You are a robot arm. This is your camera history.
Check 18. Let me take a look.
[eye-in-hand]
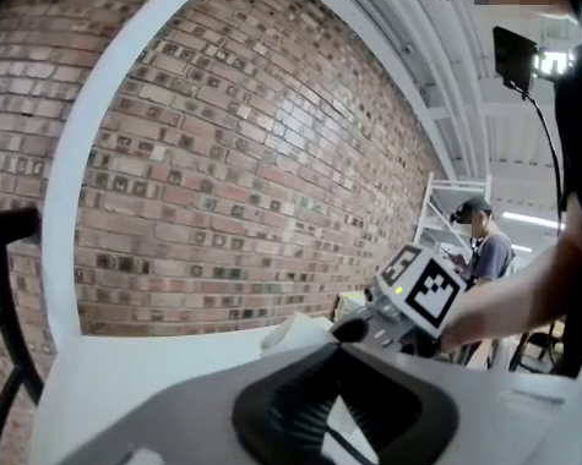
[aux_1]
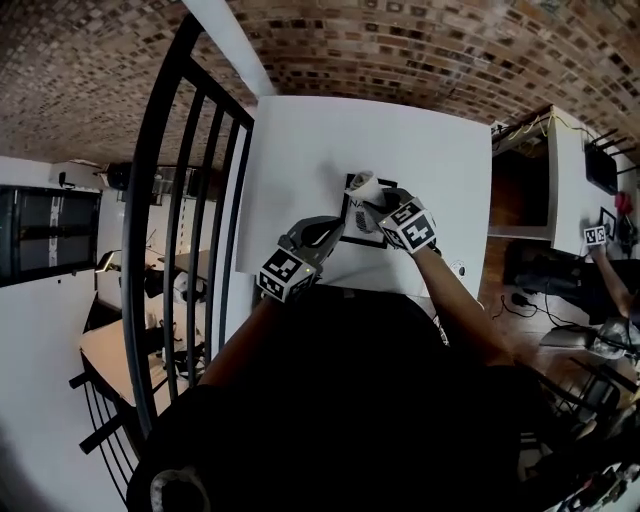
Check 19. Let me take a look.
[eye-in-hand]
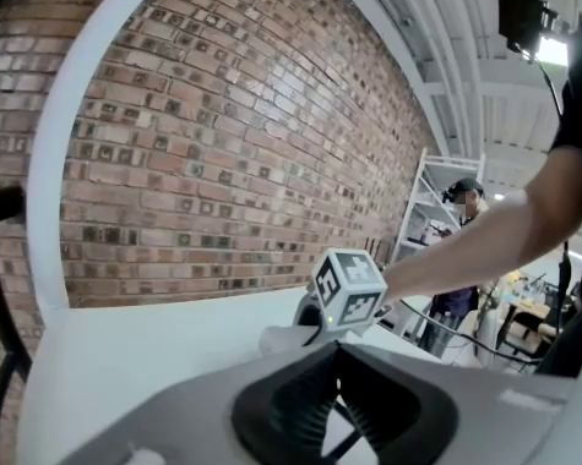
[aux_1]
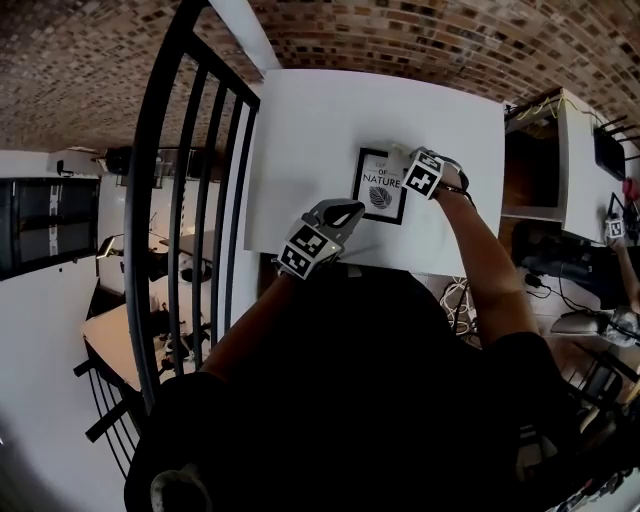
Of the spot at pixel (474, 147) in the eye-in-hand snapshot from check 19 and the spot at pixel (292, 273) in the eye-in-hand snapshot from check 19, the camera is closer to the spot at pixel (292, 273) in the eye-in-hand snapshot from check 19.
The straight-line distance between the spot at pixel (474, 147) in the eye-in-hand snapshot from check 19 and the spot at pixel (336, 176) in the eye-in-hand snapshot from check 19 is 238.2 centimetres.
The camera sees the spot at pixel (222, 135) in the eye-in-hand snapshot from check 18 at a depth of 63.8 centimetres.
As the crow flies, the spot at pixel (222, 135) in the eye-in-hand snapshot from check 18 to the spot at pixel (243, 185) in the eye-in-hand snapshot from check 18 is 19.8 centimetres.
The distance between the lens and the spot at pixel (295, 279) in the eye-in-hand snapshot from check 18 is 90.0 centimetres.
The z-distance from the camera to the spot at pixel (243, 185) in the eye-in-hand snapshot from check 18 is 70.9 centimetres.
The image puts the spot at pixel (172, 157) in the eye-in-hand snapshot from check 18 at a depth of 56.6 centimetres.
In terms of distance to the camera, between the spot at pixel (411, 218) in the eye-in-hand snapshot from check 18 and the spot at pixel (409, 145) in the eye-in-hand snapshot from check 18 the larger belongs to the spot at pixel (411, 218) in the eye-in-hand snapshot from check 18.
